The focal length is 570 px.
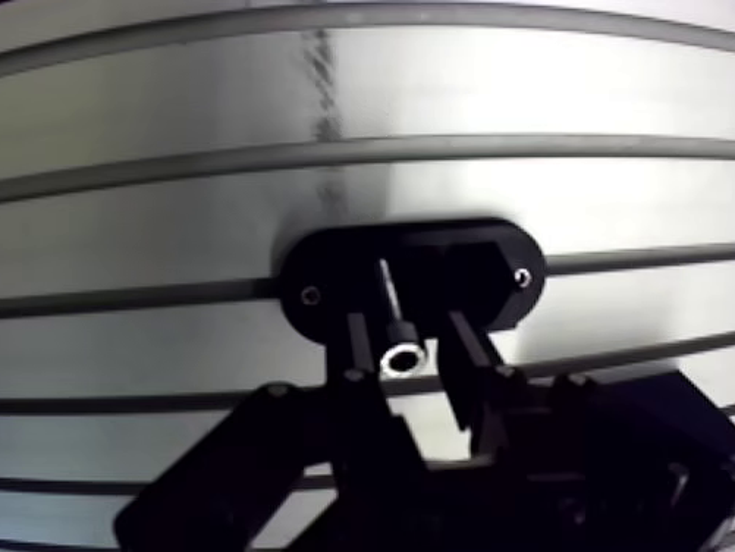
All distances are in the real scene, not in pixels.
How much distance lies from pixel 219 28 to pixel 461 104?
9.2 cm

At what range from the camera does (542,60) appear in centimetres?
19.6

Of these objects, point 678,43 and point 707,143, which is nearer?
point 678,43

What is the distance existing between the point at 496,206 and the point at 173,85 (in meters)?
0.129

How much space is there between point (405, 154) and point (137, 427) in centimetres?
16.4

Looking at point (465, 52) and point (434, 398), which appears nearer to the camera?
point (465, 52)

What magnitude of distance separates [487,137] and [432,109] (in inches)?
1.05

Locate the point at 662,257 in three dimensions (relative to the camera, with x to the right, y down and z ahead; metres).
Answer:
(0.140, -0.009, 0.240)

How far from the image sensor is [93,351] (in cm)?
21.4

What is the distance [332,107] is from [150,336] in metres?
0.116

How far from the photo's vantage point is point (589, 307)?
0.238 metres

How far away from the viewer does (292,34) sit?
0.182 m

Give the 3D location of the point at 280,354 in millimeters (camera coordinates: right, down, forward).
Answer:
(-35, 32, 226)

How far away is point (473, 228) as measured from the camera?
0.210 meters

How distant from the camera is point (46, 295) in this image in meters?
0.209

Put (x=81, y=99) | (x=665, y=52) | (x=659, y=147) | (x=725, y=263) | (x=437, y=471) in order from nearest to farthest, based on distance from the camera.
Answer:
1. (x=437, y=471)
2. (x=81, y=99)
3. (x=665, y=52)
4. (x=659, y=147)
5. (x=725, y=263)

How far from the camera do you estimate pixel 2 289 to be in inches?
7.80

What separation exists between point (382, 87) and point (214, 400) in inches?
5.78

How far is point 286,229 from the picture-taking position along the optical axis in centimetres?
20.7

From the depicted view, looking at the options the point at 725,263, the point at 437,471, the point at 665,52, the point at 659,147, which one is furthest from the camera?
the point at 725,263

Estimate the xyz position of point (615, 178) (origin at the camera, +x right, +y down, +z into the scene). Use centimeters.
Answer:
(10.5, -4.0, 21.8)

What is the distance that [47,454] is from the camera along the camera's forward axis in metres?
0.230

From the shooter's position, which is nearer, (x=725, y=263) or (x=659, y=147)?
(x=659, y=147)
